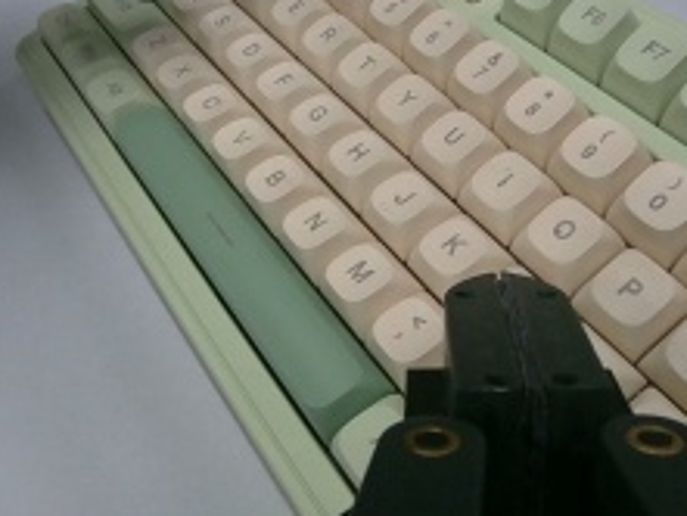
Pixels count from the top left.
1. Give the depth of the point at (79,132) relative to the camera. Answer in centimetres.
21.5 centimetres
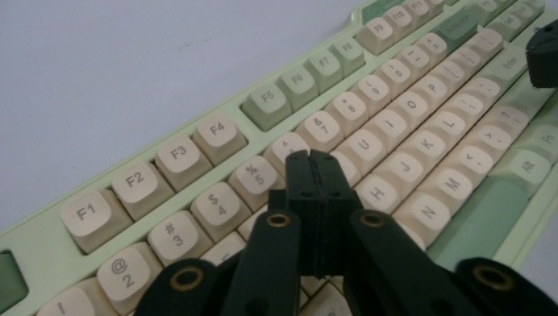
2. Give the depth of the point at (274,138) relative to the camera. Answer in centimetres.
13.3 centimetres
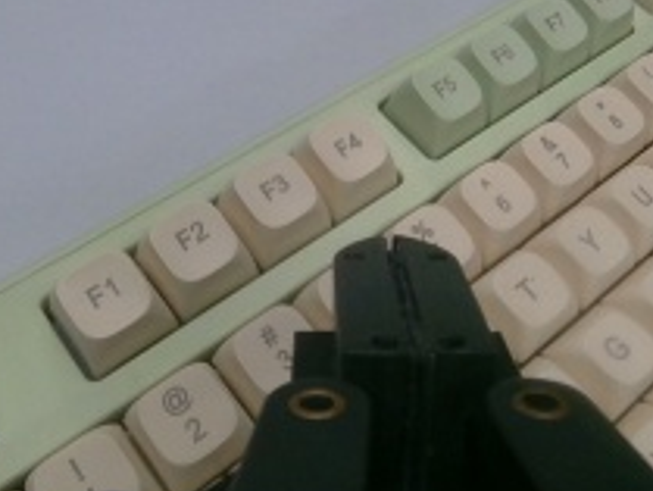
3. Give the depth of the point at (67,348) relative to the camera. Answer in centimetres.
12.4 centimetres
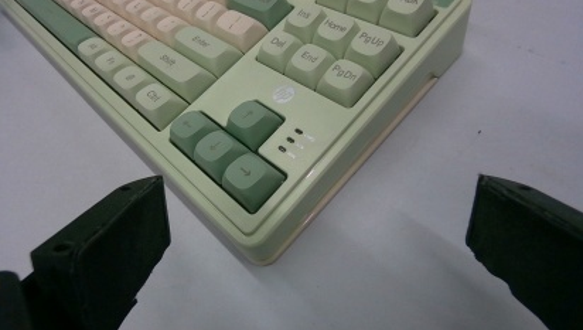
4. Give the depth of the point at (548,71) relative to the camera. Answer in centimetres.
15.0 centimetres
